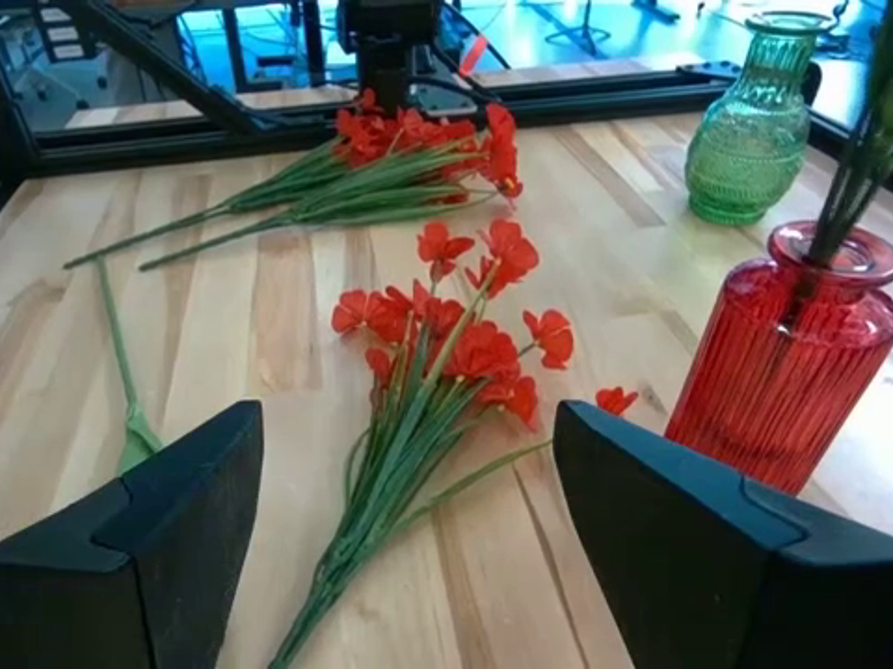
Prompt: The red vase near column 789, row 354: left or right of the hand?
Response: right

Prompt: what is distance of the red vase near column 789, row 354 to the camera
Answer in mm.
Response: 191 millimetres

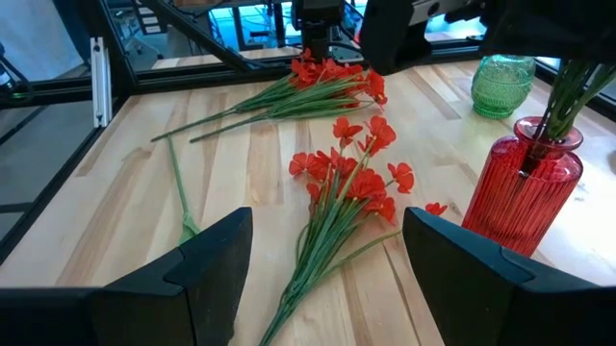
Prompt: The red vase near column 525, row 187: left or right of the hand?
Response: right

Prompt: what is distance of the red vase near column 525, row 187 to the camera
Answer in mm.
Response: 192 millimetres

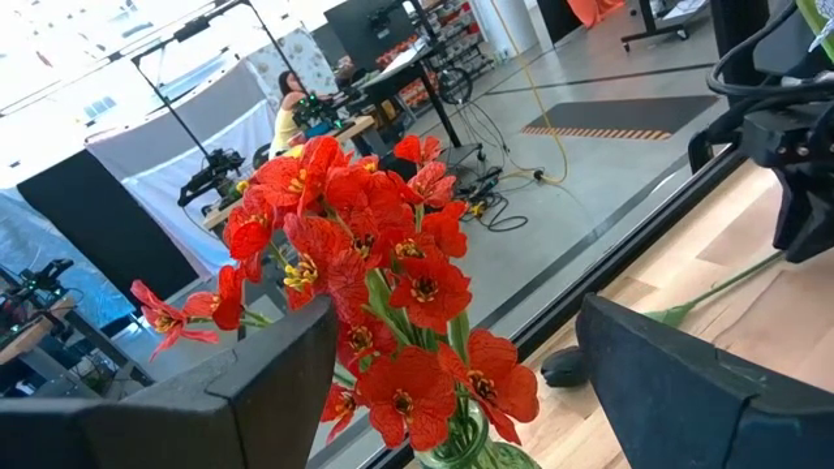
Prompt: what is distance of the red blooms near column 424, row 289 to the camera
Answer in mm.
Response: 151 millimetres

